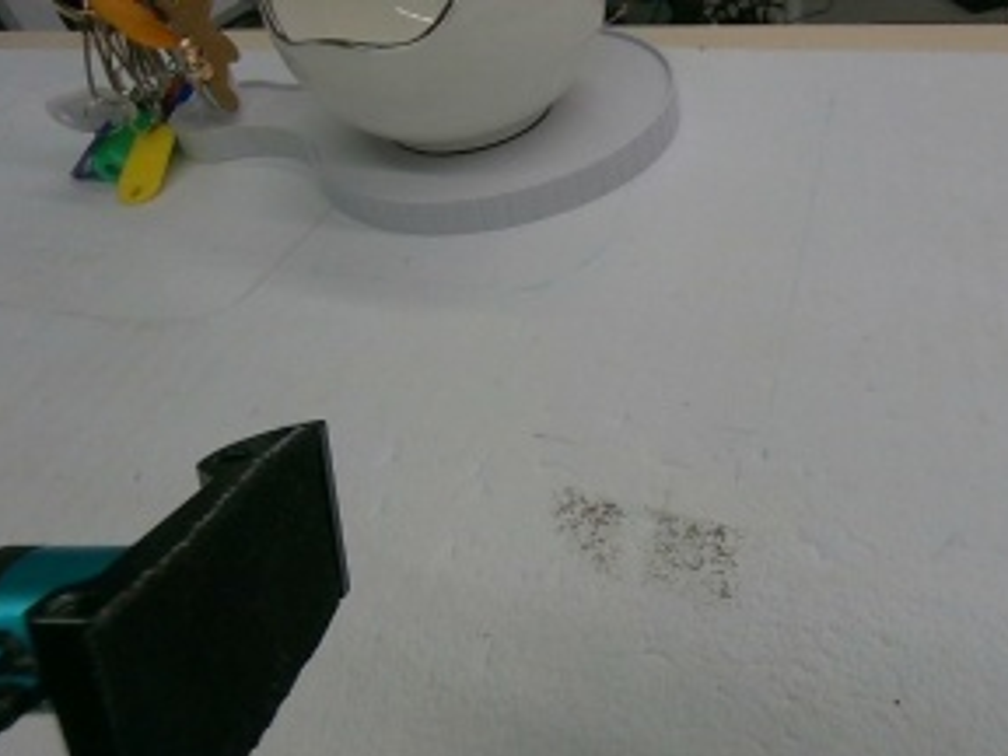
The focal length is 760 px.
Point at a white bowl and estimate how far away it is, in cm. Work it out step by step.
Pixel: (442, 75)
Endpoints: (299, 77), (572, 77)
Apparent size = 572 - 299 = 273 px
Physical size ≈ 10.4 cm
Distance = focal length × physical size / apparent size = 760 × 10.4 / 273 = 29.0 cm
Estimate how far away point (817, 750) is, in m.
0.16
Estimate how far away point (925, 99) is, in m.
0.33
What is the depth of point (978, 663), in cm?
16.3
